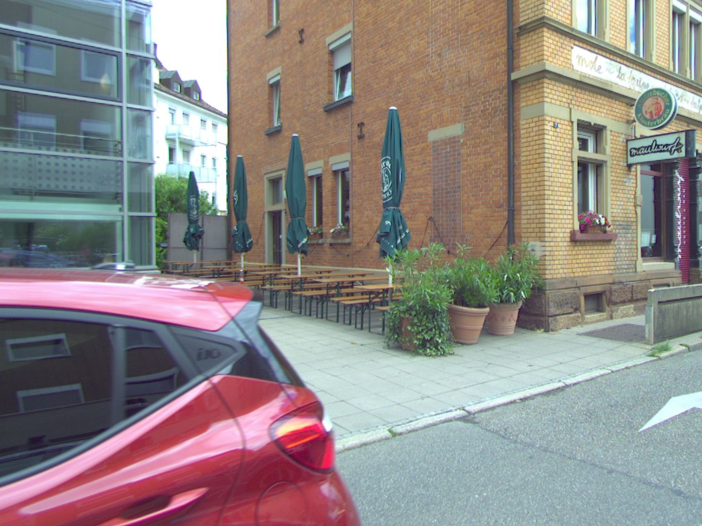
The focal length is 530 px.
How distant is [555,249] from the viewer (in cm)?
884

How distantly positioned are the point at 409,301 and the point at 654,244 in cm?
766

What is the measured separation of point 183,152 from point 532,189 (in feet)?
140

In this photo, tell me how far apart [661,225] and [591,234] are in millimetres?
3731

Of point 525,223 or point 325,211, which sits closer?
point 525,223

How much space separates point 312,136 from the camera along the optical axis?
15617 millimetres

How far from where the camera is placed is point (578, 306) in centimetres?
920

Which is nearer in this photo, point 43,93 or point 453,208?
point 43,93

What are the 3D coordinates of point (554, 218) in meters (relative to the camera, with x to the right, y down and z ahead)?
(3.55, -0.75, 8.88)

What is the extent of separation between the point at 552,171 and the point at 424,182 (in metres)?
3.25

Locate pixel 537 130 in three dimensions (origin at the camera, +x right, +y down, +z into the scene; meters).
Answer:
(3.24, -2.22, 8.85)

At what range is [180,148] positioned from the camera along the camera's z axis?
46417mm

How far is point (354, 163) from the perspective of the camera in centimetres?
1375

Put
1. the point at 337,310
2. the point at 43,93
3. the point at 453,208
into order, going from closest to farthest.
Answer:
1. the point at 43,93
2. the point at 453,208
3. the point at 337,310

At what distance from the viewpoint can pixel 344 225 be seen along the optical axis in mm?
14182

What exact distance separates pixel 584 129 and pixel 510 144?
5.92ft

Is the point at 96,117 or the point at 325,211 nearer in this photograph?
the point at 96,117

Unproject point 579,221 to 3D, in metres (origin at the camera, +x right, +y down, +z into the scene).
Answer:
(4.15, -0.73, 9.22)

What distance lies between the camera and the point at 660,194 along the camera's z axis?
1163 cm

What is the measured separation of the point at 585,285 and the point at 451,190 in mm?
3201

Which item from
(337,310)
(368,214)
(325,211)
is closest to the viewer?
(337,310)

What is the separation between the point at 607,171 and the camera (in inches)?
384

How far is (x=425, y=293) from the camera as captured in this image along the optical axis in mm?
7339
